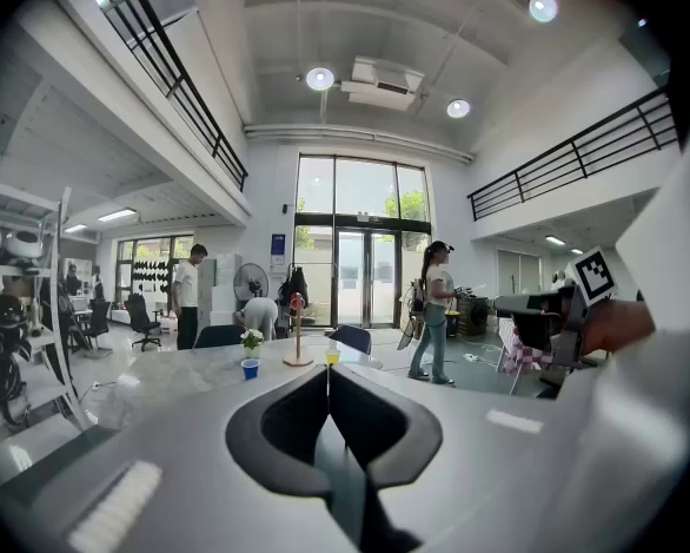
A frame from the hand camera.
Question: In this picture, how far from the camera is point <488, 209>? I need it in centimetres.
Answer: 398.1 centimetres

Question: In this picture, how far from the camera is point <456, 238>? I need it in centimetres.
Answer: 436.6 centimetres

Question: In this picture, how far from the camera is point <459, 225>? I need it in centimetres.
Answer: 442.0 centimetres

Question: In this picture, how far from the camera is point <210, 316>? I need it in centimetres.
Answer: 287.1 centimetres

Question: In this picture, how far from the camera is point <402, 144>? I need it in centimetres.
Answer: 400.4 centimetres

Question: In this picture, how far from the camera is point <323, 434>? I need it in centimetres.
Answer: 108.3 centimetres

